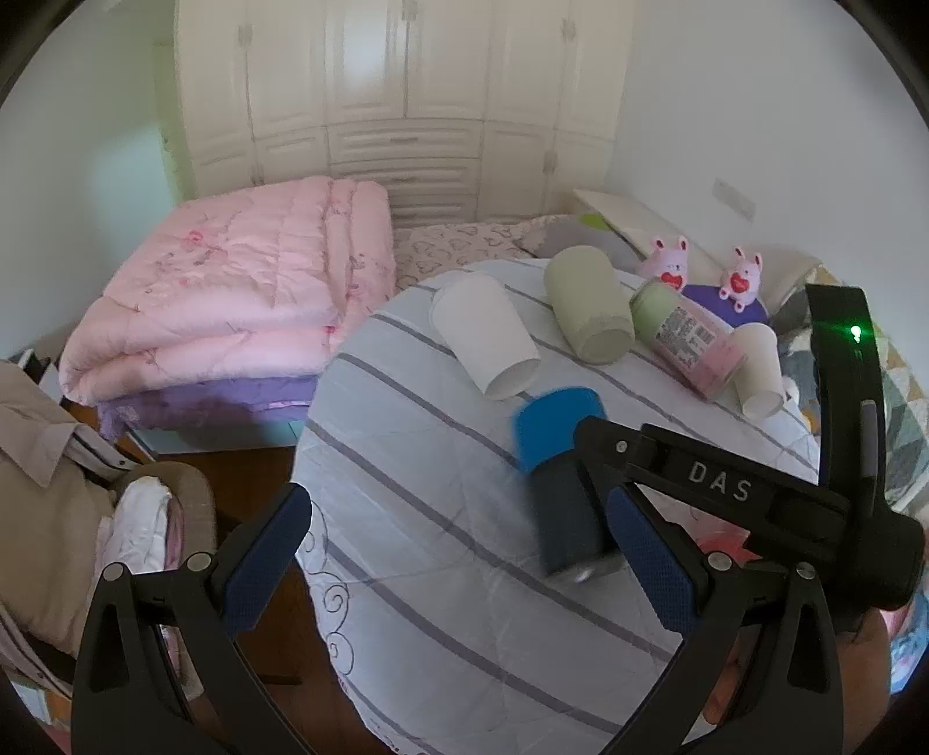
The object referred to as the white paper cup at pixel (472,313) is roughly 10.3 cm long.
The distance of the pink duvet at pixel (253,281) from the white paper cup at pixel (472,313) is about 64.1 cm.
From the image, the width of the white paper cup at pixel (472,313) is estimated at 6.0 cm.
